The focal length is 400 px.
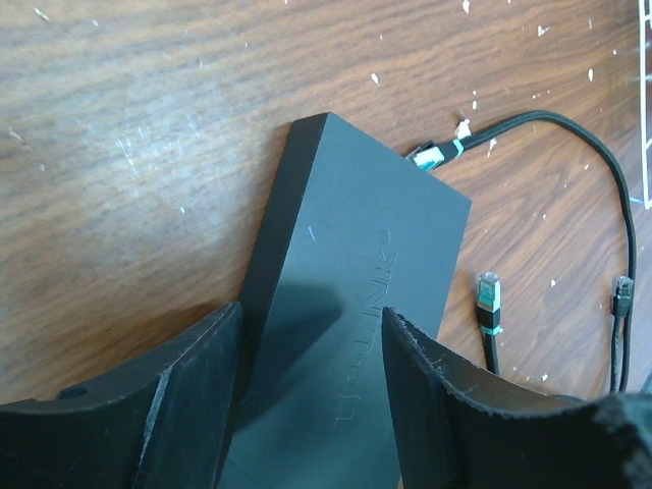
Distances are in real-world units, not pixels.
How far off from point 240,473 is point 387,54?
0.627 feet

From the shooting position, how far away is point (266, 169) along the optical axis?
0.16 metres

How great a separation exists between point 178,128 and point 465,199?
0.13m

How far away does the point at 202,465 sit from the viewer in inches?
3.98

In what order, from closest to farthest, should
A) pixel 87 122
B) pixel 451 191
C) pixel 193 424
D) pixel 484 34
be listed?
pixel 193 424 < pixel 87 122 < pixel 451 191 < pixel 484 34

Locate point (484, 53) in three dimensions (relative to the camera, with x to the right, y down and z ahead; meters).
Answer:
(0.093, -0.118, 0.240)

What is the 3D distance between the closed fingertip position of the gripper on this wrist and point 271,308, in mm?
16

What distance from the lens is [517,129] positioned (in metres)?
0.27

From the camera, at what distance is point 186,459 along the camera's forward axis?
0.09m

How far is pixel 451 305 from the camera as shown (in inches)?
9.75

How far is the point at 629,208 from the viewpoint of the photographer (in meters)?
0.41

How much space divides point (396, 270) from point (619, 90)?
36.0cm

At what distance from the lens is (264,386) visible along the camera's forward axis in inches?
5.48

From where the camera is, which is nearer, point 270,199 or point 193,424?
point 193,424

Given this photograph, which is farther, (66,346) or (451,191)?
(451,191)

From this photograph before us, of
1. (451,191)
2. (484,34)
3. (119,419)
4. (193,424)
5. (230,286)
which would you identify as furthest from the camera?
(484,34)

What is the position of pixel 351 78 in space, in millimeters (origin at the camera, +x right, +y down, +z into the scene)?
(9, -77, 182)

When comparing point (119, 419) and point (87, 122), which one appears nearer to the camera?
point (119, 419)

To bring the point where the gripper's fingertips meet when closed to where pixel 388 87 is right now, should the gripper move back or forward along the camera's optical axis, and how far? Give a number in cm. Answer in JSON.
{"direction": "forward", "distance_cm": 4.7}

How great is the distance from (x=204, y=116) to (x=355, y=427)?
0.447 feet

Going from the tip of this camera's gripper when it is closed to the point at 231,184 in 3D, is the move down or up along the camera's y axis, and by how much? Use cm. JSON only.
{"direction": "up", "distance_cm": 4.8}

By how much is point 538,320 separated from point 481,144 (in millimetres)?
164

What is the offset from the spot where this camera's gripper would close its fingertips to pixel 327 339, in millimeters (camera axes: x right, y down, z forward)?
(6, 11, 5)

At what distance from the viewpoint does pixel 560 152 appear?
0.31 metres

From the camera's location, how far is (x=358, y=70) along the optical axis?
0.602 ft

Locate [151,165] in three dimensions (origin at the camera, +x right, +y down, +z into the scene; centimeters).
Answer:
(-6.2, -2.8, 13.5)

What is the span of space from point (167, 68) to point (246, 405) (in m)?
0.12
